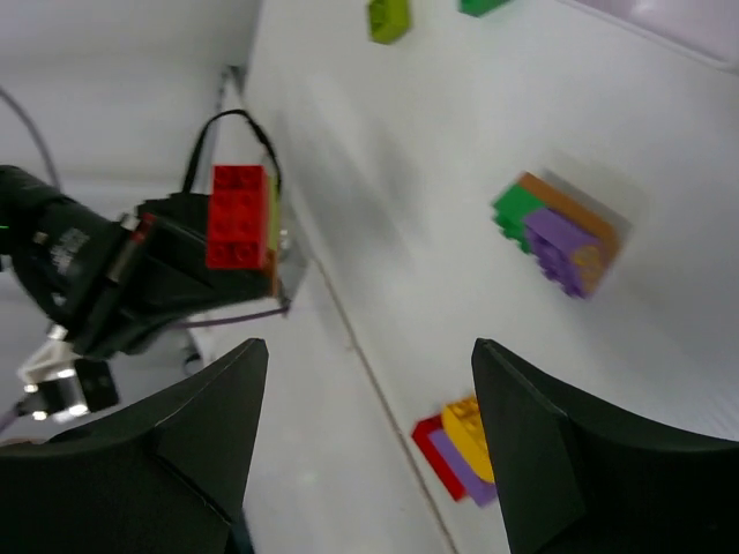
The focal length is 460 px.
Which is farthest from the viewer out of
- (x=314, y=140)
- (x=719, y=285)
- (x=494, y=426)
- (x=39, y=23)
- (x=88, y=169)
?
(x=88, y=169)

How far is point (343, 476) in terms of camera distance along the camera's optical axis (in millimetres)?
530

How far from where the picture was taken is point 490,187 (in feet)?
1.046

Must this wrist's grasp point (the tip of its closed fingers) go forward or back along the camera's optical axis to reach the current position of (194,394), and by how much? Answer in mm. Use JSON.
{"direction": "back", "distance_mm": 54}

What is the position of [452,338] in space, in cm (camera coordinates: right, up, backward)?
(5.9, -4.5, -36.5)

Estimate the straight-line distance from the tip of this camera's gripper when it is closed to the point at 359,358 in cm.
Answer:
33.6

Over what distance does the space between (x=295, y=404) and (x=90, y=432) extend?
1.897 ft

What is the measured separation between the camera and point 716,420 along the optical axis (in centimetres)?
21.6

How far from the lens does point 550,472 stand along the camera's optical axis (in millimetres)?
87

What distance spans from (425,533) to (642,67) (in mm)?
394

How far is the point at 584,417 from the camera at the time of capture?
0.082 metres

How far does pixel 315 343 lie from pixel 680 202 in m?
0.423

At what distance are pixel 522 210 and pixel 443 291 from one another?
12.7 centimetres

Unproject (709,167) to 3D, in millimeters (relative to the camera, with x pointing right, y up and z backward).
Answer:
(154, 53, -209)

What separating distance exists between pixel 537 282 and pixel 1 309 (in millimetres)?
1210

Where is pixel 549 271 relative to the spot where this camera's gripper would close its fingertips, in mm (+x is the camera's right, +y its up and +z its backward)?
(103, 28, -118)

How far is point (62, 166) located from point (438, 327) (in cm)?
77.1

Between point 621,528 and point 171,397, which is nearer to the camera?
point 621,528

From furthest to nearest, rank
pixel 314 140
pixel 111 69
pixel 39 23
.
pixel 111 69 > pixel 39 23 > pixel 314 140

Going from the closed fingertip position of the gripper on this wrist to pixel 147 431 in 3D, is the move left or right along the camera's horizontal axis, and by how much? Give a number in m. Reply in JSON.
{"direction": "left", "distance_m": 0.036}

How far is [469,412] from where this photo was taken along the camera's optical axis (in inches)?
13.02

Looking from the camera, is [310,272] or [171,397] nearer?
[171,397]

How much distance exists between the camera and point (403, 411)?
42.9 centimetres

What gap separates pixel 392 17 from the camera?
35.8cm

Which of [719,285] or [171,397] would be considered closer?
[171,397]

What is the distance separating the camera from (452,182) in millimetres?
349

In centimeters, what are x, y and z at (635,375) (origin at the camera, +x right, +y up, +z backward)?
(14.1, -5.1, -24.6)
